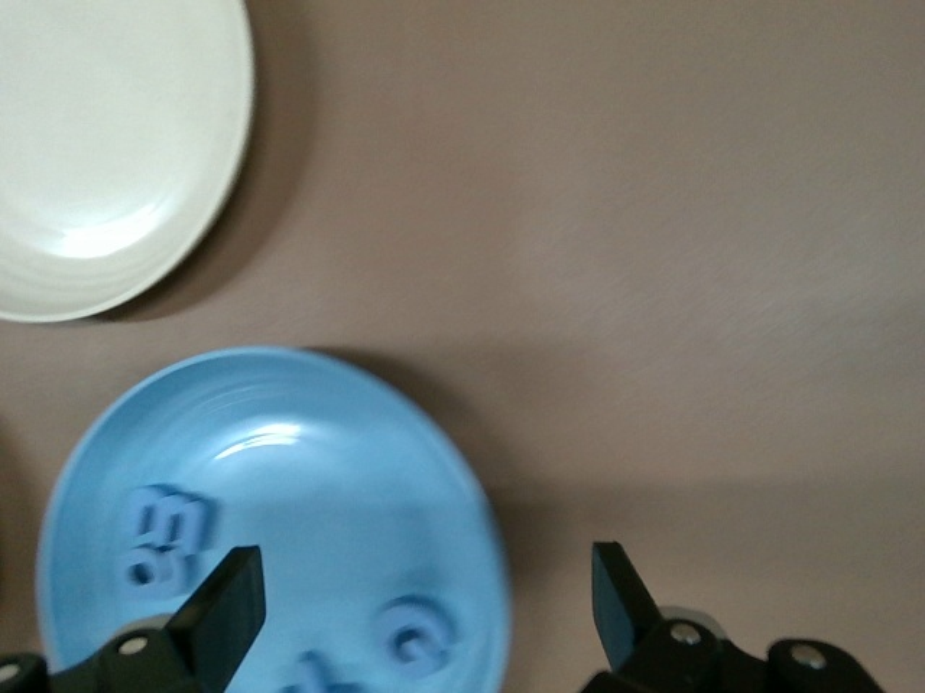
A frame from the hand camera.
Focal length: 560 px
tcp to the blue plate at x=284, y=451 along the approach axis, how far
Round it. 8 centimeters or so.
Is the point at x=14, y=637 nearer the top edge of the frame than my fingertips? No.
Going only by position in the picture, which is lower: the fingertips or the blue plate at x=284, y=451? The fingertips are lower in the picture.
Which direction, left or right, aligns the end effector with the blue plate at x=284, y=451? Left, I think.
